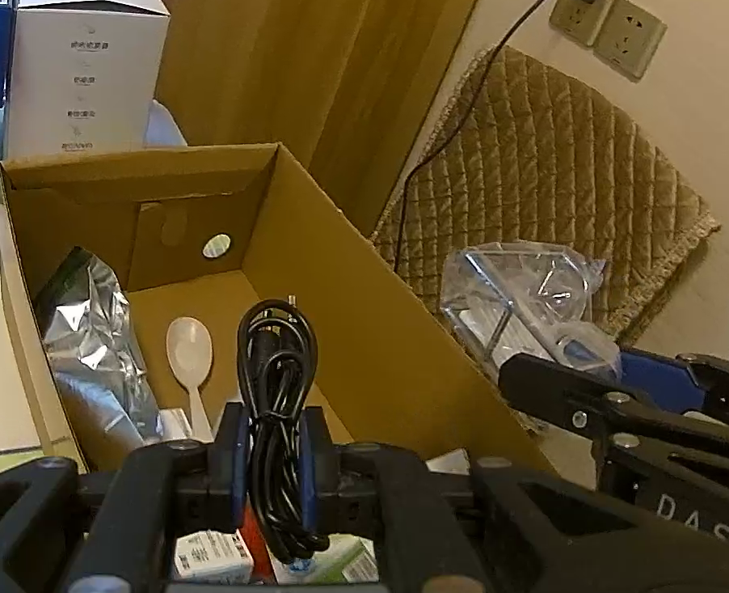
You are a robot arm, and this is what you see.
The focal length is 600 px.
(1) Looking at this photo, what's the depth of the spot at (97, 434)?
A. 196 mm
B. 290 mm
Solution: B.
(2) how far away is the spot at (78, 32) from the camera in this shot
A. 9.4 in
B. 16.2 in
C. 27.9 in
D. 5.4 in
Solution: B.
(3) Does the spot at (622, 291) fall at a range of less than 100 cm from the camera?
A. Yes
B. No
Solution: A.
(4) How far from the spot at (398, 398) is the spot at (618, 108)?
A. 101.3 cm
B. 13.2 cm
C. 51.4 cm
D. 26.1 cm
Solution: C.
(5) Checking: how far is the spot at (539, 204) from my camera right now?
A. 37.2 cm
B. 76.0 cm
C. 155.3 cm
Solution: B.
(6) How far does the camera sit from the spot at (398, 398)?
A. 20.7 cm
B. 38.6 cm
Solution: B.
